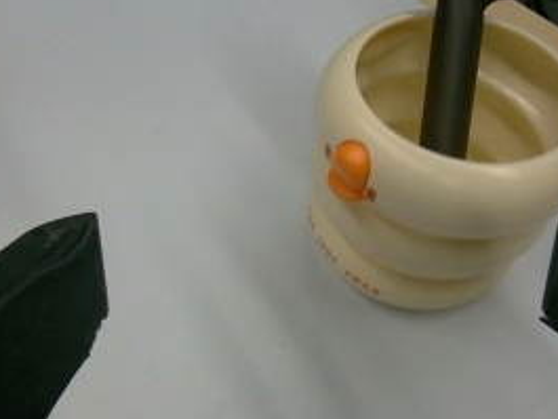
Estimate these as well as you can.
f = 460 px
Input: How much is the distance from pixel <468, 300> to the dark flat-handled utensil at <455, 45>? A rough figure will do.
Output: ~111 mm
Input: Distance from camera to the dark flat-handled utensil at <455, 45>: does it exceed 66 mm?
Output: yes
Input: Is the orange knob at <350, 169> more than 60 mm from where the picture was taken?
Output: yes
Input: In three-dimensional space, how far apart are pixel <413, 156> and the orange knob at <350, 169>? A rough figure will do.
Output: ~21 mm
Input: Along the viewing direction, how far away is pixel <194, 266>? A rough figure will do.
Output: ~230 mm
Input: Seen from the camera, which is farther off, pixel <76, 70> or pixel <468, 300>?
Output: pixel <76, 70>
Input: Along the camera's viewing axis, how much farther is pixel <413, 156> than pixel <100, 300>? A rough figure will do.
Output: ~61 mm
